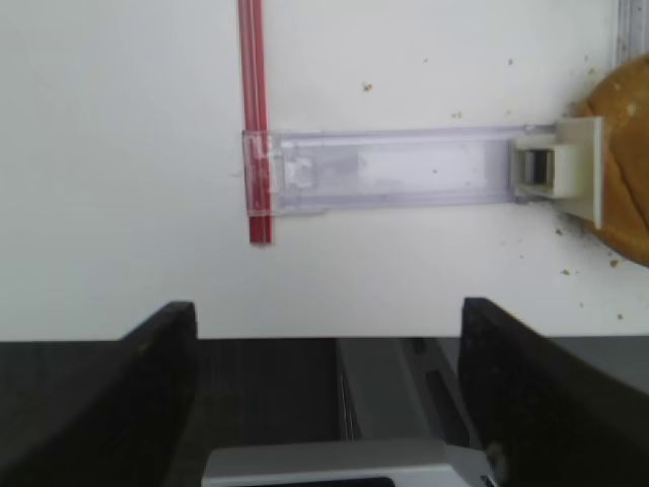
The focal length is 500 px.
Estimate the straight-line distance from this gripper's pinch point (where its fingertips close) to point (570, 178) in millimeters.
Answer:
119

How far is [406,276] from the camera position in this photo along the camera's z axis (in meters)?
0.240

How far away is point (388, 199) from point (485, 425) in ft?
0.457

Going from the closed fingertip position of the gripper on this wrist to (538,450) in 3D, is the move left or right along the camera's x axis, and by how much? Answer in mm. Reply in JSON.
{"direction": "right", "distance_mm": 34}

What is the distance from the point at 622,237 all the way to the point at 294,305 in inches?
5.73

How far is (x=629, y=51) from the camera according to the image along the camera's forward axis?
222 mm

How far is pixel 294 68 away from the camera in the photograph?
225mm

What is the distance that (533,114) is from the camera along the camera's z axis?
227mm

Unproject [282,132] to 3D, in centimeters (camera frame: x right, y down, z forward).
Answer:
(-2.0, -4.0, 22.9)

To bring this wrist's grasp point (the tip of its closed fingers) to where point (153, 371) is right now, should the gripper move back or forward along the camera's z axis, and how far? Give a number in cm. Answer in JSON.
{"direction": "back", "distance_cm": 2.7}

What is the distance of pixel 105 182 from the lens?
0.234 meters

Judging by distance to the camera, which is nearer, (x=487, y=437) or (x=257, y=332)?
(x=487, y=437)

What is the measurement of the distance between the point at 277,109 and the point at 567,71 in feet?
0.430

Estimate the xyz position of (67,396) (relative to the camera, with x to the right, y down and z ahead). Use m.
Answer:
(-0.039, 0.027, 0.077)

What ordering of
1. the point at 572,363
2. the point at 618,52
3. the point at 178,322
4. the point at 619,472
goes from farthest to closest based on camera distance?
the point at 618,52
the point at 178,322
the point at 572,363
the point at 619,472

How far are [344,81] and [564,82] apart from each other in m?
0.099

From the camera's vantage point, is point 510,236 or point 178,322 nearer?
point 178,322

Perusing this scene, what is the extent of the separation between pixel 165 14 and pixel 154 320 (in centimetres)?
16.6

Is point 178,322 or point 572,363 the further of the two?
point 178,322

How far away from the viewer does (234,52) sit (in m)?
0.224

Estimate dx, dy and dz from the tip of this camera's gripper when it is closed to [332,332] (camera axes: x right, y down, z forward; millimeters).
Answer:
(2, 28, 124)

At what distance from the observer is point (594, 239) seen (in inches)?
9.31

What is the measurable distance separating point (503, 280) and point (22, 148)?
23.4 cm

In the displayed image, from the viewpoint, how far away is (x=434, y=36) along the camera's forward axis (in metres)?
0.222

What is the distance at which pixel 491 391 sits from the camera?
102 mm

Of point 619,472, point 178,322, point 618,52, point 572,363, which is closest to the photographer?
point 619,472

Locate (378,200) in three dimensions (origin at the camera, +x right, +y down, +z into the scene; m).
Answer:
(0.025, -0.009, 0.234)
